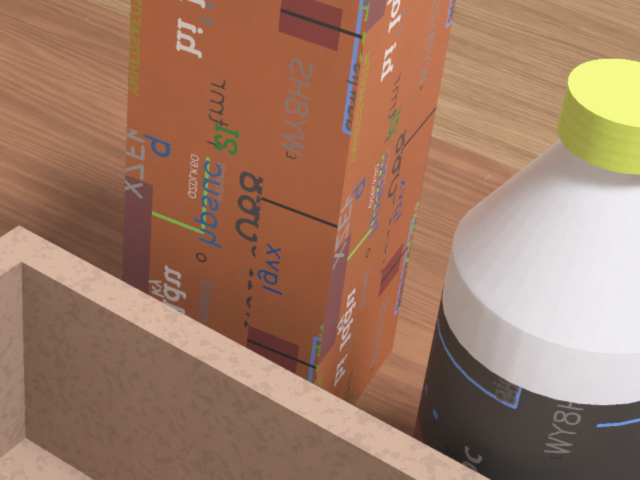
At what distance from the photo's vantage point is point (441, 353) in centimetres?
38.7

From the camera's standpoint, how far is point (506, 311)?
1.172 ft

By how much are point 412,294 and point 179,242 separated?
0.451 feet

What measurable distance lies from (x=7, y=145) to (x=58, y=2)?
12.0 centimetres

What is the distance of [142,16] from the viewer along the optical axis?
0.40m

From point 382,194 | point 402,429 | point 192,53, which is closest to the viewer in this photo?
point 192,53

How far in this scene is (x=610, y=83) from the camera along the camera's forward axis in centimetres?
34.9

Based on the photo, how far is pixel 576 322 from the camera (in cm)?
35.1

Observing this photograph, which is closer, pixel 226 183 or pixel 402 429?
pixel 226 183

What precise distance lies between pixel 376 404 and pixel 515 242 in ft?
0.51

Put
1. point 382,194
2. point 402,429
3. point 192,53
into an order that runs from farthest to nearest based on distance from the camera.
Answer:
point 402,429 → point 382,194 → point 192,53

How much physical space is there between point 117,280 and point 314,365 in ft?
0.21

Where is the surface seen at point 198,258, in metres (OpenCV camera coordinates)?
(-0.036, 0.005, 0.437)

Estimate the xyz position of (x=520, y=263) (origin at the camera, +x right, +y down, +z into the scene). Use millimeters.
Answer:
(48, 6, 357)

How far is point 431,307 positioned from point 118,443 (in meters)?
0.15

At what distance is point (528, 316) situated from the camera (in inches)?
13.95

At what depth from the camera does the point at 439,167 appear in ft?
2.03

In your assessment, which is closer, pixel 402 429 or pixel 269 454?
pixel 269 454

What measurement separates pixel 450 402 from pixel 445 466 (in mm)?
18

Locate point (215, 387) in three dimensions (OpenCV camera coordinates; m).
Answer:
(-0.028, 0.040, 0.401)

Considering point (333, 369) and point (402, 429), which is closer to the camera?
point (333, 369)

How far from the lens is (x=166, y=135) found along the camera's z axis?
417mm

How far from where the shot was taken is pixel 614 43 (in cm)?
232.4
